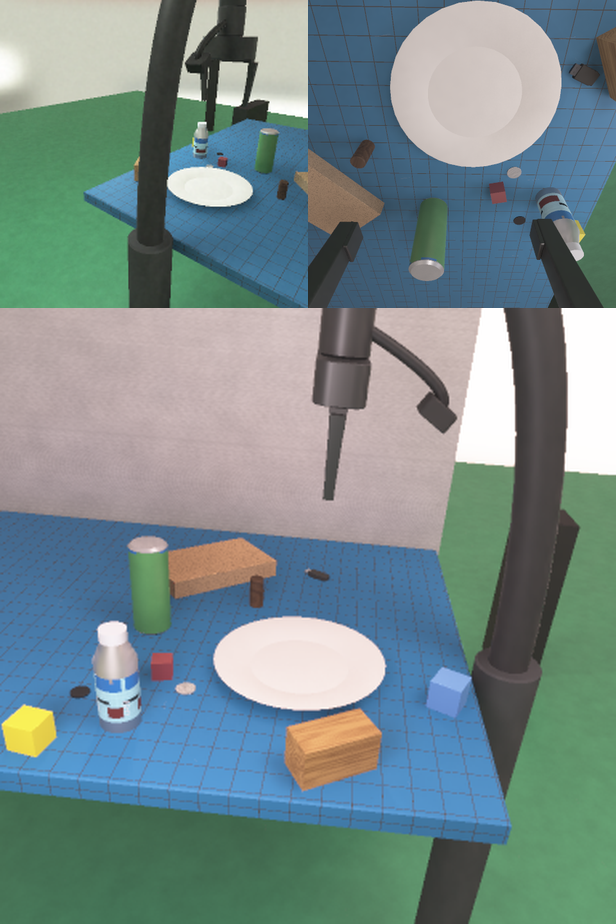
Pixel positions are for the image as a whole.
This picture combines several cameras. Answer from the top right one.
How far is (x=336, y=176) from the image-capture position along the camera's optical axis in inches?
15.96

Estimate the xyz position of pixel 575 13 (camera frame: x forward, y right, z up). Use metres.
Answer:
(0.287, 0.135, 0.166)

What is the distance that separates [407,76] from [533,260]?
1.639ft

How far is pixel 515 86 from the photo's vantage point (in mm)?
331

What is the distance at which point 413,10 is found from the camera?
0.929 ft

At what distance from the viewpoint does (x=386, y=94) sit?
341 millimetres

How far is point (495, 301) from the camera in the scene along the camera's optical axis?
2.243ft

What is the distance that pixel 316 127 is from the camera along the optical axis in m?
0.370

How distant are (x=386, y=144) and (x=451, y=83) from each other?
0.147m

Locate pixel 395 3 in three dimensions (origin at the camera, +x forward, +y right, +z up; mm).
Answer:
(279, -78, 175)

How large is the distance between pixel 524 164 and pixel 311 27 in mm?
358

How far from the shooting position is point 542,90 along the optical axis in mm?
327

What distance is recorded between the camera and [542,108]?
1.118 ft

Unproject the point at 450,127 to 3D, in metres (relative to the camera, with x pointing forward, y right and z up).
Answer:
(0.366, -0.017, 0.041)

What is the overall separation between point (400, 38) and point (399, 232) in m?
0.379

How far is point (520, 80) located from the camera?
1.072ft
